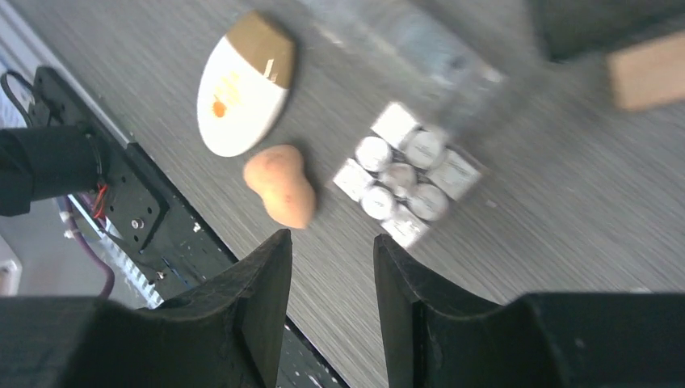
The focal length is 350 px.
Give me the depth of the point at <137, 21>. approximately 27.7 centimetres
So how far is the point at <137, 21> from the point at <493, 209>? approximately 29.9 centimetres
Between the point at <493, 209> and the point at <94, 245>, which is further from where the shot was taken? the point at <94, 245>
